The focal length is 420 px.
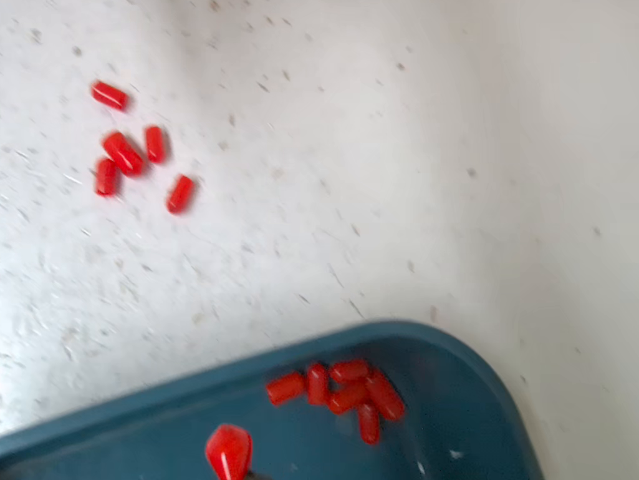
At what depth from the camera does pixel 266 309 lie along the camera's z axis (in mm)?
217

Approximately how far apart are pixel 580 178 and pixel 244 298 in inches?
8.52

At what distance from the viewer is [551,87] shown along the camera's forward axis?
1.001ft

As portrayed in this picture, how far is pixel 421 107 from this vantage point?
0.894ft

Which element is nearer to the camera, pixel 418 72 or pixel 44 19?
pixel 44 19

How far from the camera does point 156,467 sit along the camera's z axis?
0.18 metres

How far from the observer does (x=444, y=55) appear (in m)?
0.28

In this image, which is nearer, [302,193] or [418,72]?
[302,193]

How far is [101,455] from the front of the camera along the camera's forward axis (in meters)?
0.17

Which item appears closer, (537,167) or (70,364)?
(70,364)

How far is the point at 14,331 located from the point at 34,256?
3.6 centimetres

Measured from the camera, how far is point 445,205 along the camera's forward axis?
0.865 ft

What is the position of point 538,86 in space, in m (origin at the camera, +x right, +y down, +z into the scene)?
(0.128, -0.086, 0.302)

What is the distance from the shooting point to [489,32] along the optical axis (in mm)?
300

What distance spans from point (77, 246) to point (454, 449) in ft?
0.67

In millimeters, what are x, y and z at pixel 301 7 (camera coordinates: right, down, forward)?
(-14, -127, 261)

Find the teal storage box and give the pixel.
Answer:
(37, 434)

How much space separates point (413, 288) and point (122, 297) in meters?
0.16
